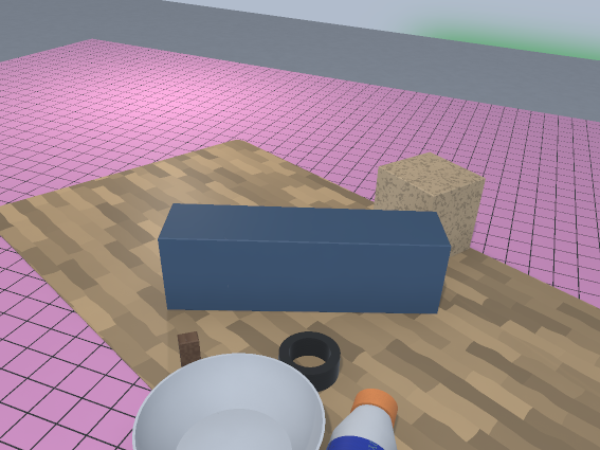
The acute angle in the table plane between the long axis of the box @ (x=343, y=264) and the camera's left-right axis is 0°.
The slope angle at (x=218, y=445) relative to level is 0°.
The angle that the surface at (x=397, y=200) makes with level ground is 90°.
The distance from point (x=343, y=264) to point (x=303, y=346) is 0.08 m.
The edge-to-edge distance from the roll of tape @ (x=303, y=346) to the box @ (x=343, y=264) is 0.05 m.
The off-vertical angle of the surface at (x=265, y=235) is 89°.
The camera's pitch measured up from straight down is 60°.
